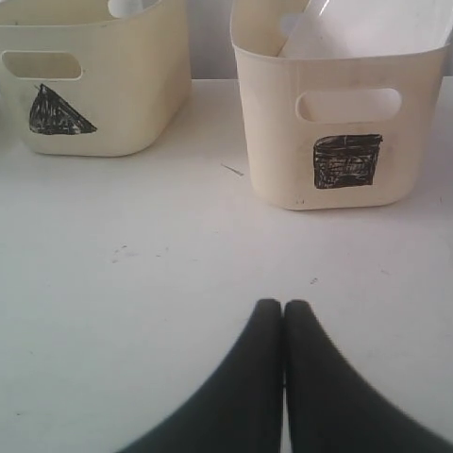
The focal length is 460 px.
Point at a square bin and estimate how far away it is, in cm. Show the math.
Pixel: (343, 160)
Endpoints: (243, 104), (434, 104)
Span in pixels = 434 − 243 = 191 px
Real span ≈ 15.7 cm
Distance from the camera = focal length × real span ÷ span in pixels = 460 × 15.7 ÷ 191 = 37.8 cm
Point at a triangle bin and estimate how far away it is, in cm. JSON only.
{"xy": [89, 85], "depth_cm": 47.9}
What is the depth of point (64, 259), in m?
0.40
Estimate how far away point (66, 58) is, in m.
0.48
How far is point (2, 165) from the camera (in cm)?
53.9
